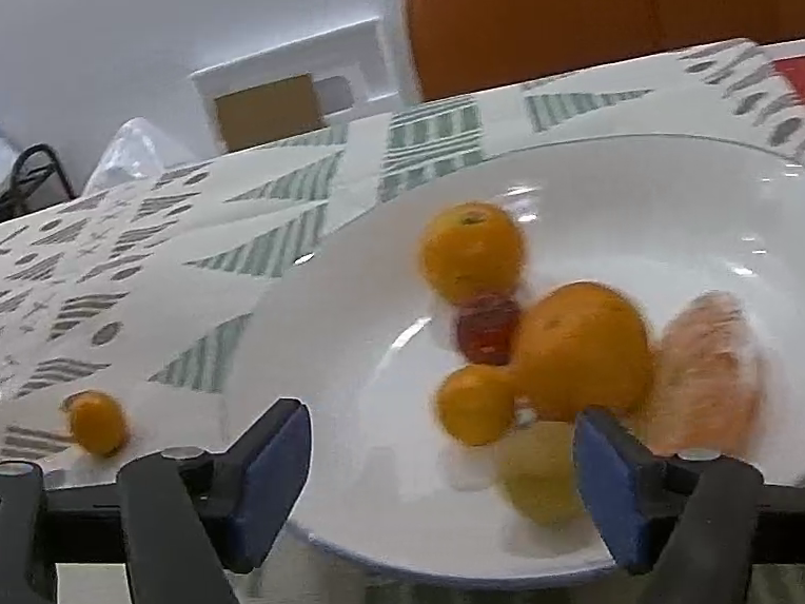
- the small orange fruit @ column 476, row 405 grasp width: 2 cm.
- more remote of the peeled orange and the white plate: The white plate.
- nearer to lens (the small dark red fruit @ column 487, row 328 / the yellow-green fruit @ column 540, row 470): The yellow-green fruit.
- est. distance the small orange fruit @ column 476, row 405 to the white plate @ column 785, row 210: 12 cm.
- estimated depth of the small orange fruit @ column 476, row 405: 22 cm.
